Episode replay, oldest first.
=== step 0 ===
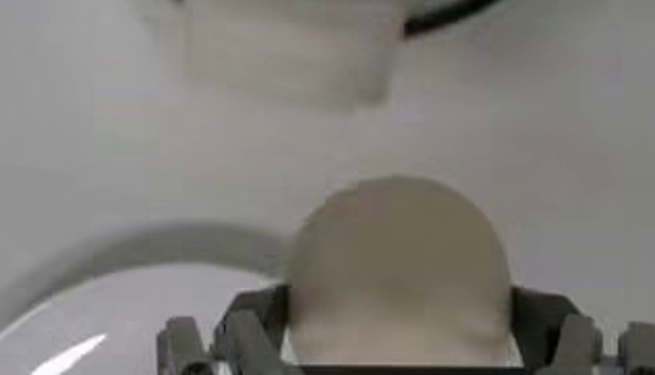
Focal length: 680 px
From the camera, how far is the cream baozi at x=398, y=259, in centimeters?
approx. 22.4 centimetres
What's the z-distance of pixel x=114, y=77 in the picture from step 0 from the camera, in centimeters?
approx. 44.7 centimetres
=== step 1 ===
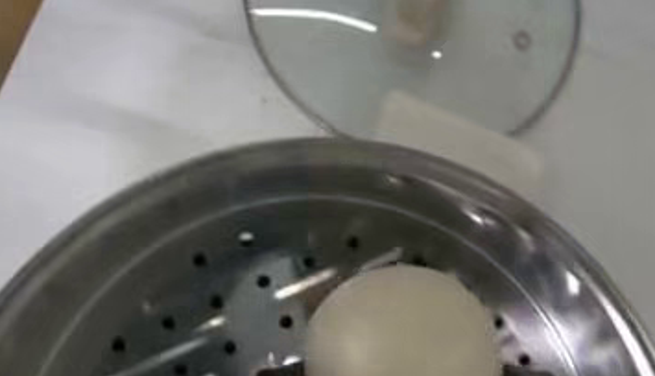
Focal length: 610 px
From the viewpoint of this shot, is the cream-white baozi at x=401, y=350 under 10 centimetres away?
no
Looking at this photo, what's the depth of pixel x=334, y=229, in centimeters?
approx. 31.3 centimetres
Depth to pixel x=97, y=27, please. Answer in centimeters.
approx. 49.5 centimetres
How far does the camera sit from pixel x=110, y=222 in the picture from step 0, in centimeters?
approx. 44.2 centimetres
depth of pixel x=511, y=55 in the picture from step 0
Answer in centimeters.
approx. 47.4 centimetres
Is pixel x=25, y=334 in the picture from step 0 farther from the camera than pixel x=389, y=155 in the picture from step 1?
yes
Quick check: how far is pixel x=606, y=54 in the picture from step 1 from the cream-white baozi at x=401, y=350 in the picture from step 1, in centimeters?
approx. 40.9 centimetres
